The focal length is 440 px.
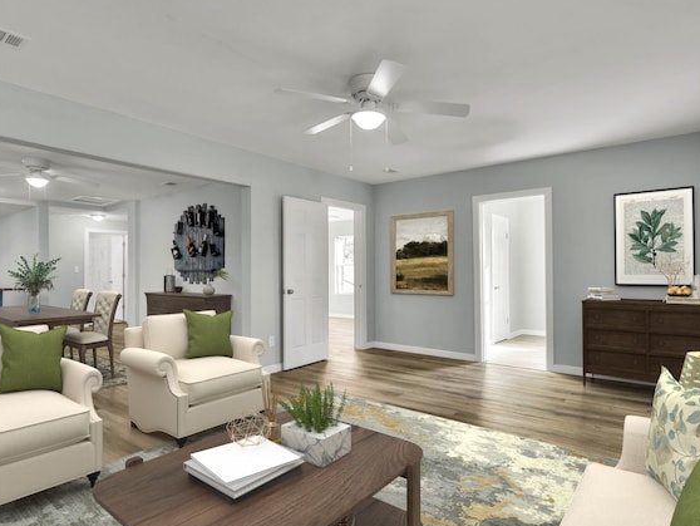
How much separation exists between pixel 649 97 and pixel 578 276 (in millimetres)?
2055

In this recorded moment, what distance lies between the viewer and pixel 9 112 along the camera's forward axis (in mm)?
3004

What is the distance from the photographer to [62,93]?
318 cm

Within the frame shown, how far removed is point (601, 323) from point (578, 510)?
11.2 feet

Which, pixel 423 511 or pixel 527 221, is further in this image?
pixel 527 221

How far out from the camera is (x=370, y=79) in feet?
9.49

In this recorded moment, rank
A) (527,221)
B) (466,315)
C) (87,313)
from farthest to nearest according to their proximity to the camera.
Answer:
1. (527,221)
2. (466,315)
3. (87,313)

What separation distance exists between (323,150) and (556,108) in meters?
2.28

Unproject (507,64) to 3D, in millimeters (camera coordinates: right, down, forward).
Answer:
(1006, -1265, 2840)

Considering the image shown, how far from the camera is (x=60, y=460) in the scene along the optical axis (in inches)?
87.0

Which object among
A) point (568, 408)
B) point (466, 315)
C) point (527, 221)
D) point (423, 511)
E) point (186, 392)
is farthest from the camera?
point (527, 221)

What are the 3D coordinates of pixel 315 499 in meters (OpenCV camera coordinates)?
(-0.12, 0.79, 1.45)

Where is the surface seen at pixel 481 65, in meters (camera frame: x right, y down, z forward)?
(0.84, -1.27, 2.86)

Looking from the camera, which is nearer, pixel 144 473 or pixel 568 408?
pixel 144 473

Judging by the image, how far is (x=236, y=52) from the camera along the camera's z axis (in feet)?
8.68

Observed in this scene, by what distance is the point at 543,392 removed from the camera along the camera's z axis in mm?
4195

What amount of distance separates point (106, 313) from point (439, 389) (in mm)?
3879

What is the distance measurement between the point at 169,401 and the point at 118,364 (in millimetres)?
2924

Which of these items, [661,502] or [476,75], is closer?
[661,502]

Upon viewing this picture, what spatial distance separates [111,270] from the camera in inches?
380

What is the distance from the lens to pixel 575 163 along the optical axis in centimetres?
491

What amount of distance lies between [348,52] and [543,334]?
21.7 ft

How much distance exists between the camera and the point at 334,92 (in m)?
3.20
